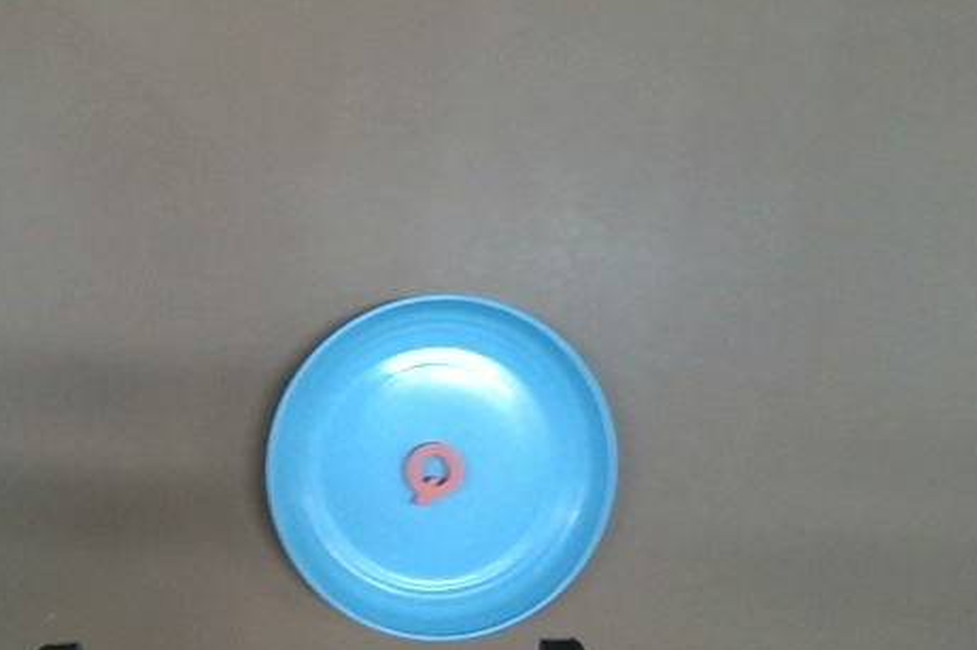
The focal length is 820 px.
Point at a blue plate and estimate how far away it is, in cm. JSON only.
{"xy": [444, 449], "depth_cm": 47.7}
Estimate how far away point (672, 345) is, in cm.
49.2
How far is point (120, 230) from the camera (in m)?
0.471
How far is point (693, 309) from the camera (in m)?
0.492
